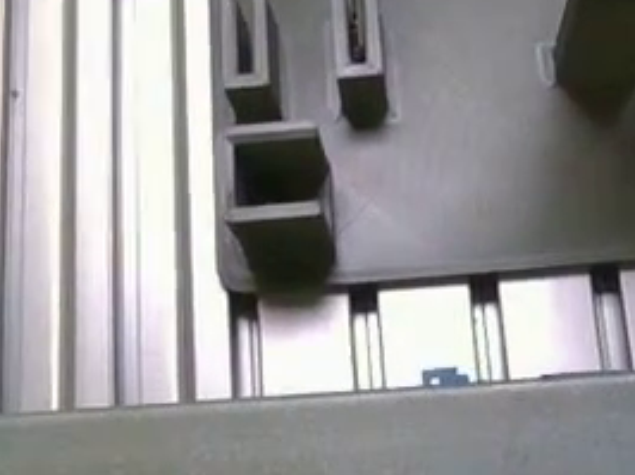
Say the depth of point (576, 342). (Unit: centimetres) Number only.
29.4

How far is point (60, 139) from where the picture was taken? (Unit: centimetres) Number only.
33.4

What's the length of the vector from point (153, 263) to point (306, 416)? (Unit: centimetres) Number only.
20.1

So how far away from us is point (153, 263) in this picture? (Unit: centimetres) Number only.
31.6

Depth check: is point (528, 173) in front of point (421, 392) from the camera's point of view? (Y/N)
N

